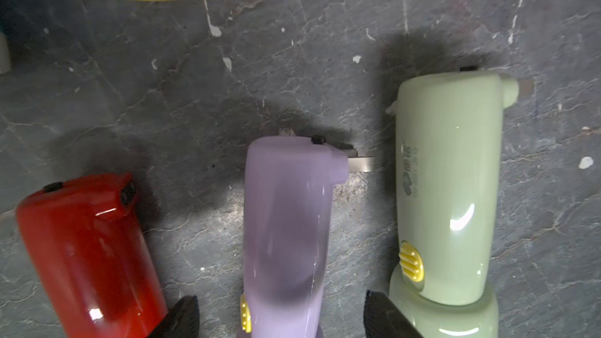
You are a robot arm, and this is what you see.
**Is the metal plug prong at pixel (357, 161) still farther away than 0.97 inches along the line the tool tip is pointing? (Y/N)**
Y

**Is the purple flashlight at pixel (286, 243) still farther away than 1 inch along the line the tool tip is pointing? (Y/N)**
N

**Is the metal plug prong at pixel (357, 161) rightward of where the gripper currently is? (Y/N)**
Y

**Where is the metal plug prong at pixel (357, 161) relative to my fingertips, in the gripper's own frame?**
right 1.4 inches; up 1.2 inches; forward 2.0 inches

